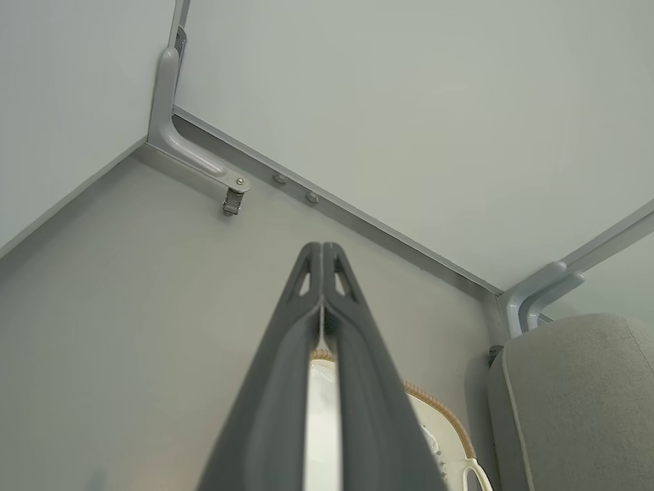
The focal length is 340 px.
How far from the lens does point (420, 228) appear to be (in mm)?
806

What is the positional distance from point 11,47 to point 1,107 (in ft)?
0.184

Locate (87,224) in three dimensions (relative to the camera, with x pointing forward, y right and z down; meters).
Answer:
(0.531, -0.399, -0.035)

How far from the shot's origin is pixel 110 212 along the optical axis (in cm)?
56.4

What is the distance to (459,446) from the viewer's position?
1.515 feet

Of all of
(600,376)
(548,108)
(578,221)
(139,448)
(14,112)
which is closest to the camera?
(14,112)

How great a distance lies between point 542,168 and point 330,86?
444 mm

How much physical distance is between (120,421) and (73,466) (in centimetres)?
6.4

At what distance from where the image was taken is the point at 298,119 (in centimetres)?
66.8

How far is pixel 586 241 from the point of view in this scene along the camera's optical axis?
29.76 inches

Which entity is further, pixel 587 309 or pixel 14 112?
pixel 587 309

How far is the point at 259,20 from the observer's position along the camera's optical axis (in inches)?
21.86

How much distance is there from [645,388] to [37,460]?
2.563ft

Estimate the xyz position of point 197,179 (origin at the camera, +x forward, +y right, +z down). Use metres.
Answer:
(0.709, -0.279, -0.144)

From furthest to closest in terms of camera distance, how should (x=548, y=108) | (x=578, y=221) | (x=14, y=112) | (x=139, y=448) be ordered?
(x=578, y=221), (x=548, y=108), (x=139, y=448), (x=14, y=112)

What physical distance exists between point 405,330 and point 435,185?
0.322 m

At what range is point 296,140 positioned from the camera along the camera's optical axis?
70.1cm

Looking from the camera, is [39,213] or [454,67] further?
[454,67]

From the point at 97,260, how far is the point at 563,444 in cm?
76.6

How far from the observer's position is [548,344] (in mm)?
608

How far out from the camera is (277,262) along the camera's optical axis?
0.679 metres

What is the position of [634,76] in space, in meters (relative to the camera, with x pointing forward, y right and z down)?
(0.526, 0.503, -0.276)

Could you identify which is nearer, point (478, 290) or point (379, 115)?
point (379, 115)
